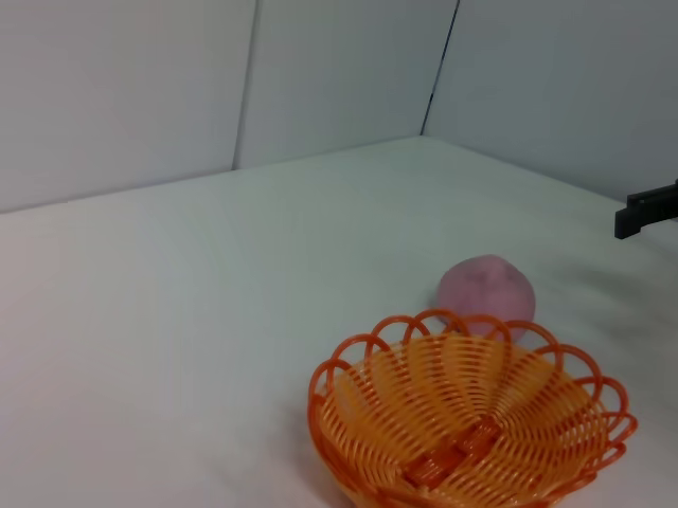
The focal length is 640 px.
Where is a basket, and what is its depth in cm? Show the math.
Position in the image: (448, 418)
Opposite edges: (308, 409), (627, 409)
Apparent span = 627 − 308 = 319 px
Real span ≈ 15.0 cm
Depth = focal length × real span ÷ apparent span = 640 × 15.0 ÷ 319 = 30.1 cm
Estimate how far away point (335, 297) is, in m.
0.430
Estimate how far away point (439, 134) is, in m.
0.886
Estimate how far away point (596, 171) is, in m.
0.803
